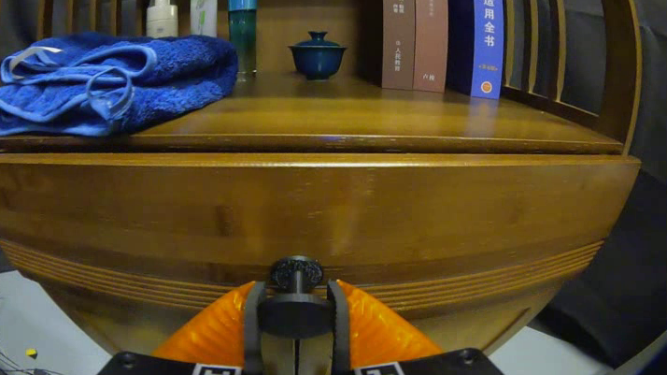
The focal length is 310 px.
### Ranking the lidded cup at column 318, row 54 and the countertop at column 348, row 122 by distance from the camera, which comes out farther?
the lidded cup

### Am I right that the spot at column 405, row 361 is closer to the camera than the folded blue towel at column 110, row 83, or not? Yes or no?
yes

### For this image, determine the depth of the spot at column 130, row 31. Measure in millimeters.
336 mm

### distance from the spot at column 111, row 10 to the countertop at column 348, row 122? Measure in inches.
16 in

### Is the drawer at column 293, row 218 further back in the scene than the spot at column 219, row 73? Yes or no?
no

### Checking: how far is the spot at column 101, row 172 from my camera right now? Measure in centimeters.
11 cm

